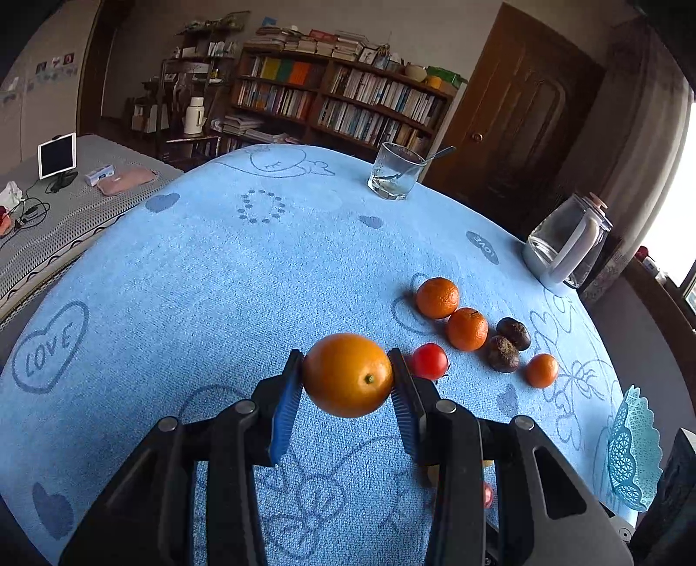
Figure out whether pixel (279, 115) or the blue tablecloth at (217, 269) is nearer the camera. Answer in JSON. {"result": "blue tablecloth at (217, 269)"}
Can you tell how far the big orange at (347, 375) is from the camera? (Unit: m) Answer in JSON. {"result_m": 0.095}
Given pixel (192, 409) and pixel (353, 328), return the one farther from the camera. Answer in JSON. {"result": "pixel (353, 328)"}
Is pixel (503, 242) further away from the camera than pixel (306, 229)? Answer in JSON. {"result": true}
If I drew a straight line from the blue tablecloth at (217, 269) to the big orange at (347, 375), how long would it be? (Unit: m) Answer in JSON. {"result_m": 0.141}
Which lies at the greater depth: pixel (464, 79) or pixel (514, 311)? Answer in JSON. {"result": "pixel (464, 79)"}
